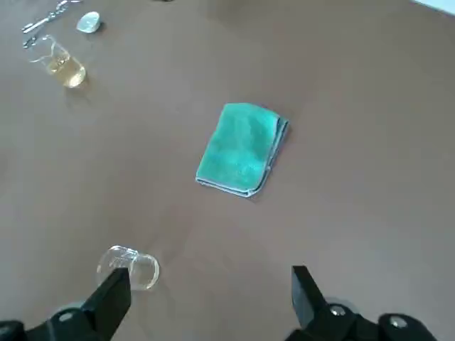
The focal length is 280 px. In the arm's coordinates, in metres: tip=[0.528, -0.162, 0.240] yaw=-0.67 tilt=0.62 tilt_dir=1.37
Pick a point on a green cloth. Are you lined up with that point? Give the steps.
Green cloth: at (242, 148)
Spot straight below the gripper: (279, 283)
Gap right in the image ≈ -0.039 m
Gap up in the image ≈ 0.201 m
Image right, in the arm's axes = (cos(yaw), sin(yaw)) = (cos(-0.67), sin(-0.67)) = (0.784, -0.621)
Image up, in the arm's axes = (-sin(yaw), cos(yaw)) = (0.621, 0.784)
Move = gap right · image right + gap up · image up = -0.039 · (0.784, -0.621) + 0.201 · (0.621, 0.784) = (0.094, 0.182) m
New position = tip + move = (0.528, -0.162) + (0.094, 0.182) = (0.622, 0.020) m
Length of the move = √(0.094² + 0.182²) = 0.205 m
Lined up (within 0.02 m)? 0.205 ≥ 0.02, so no
